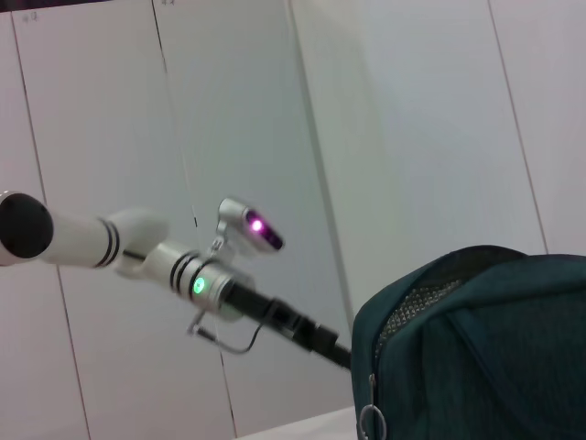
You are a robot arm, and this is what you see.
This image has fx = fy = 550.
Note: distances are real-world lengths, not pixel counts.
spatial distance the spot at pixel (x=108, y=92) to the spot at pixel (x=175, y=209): 1.1 feet.
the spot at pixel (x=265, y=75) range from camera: 4.8 feet.
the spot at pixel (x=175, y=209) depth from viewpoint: 4.6 feet.
